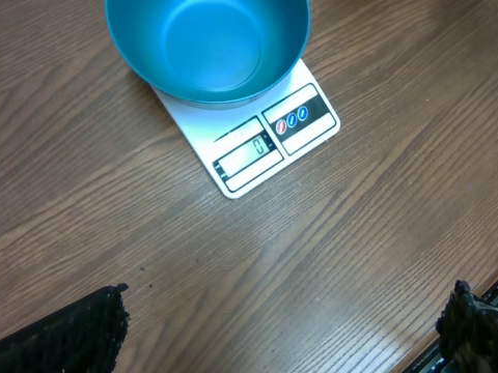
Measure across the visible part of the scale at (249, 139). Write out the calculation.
Real span ≈ 15.1 cm
Opposite edges: (192, 147), (308, 71)
Span in pixels = √((308 − 192)² + (147 − 71)²) = 139 px
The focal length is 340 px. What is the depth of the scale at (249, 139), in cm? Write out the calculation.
Depth = focal length × real span / span in pixels = 340 × 15.1 / 139 = 36.9 cm
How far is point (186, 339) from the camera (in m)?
0.34
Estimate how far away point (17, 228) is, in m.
0.33
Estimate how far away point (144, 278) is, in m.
0.34
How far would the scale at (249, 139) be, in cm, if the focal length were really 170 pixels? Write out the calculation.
Depth = focal length × real span / span in pixels = 170 × 15.1 / 139 = 18.5 cm
